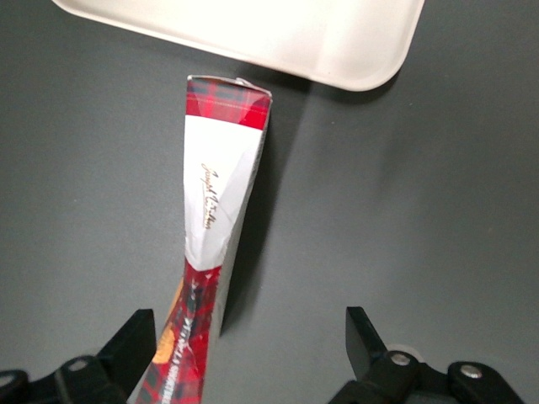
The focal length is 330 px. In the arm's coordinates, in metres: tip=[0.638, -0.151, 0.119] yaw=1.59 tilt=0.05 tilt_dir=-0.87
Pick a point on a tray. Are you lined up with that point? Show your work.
Tray: at (278, 34)
Spot straight below the gripper: (261, 244)
Offset right in the image ≈ 0.015 m
Offset up in the image ≈ 0.159 m
Image right, in the arm's axes = (cos(yaw), sin(yaw)) = (cos(1.59), sin(1.59)) = (-0.019, 1.000)
Image up, in the arm's axes = (-sin(yaw), cos(yaw)) = (-1.000, -0.019)
Move = offset right * image right + offset up * image up = 0.015 * (-0.019, 1.000) + 0.159 * (-1.000, -0.019) = (-0.159, 0.012) m
New position = tip + move = (0.638, -0.151) + (-0.159, 0.012) = (0.479, -0.139) m
Length of the move = sqrt((-0.159)^2 + 0.012^2) = 0.159 m
Lined up (within 0.02 m)? 0.159 >= 0.02, so no
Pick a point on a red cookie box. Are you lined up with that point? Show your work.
Red cookie box: at (215, 244)
Spot straight below the gripper: (261, 244)
Offset right in the image ≈ -0.015 m
Offset up in the image ≈ 0.034 m
Image right, in the arm's axes = (cos(yaw), sin(yaw)) = (cos(1.59), sin(1.59)) = (-0.019, 1.000)
Image up, in the arm's axes = (-sin(yaw), cos(yaw)) = (-1.000, -0.019)
Move = offset right * image right + offset up * image up = -0.015 * (-0.019, 1.000) + 0.034 * (-1.000, -0.019) = (-0.034, -0.016) m
New position = tip + move = (0.638, -0.151) + (-0.034, -0.016) = (0.604, -0.167) m
Length of the move = sqrt((-0.034)^2 + (-0.016)^2) = 0.038 m
Lined up (within 0.02 m)? 0.038 >= 0.02, so no
